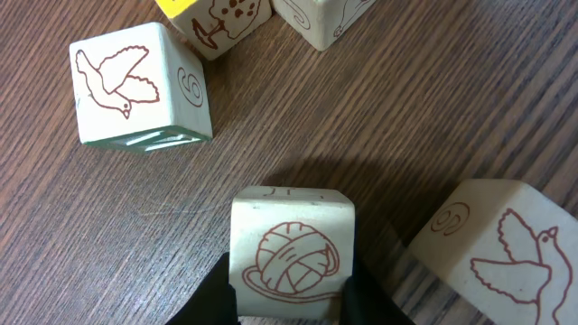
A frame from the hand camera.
<question>Which way is the bird at (538, 263) from the fingertips, left or right, and how far?</question>
<answer>Right 0.058 meters.</answer>
<question>Which way is the white cube at (137, 72) from the fingertips, left or right, and how far?</question>
<answer>Left 0.041 meters.</answer>
<question>Along the tool's pointing axis, how far past the tip is the white cube at (137, 72)?</question>
<answer>0.013 meters.</answer>
<question>Range to the bird at (538, 263)?</question>
<answer>0.066 meters.</answer>
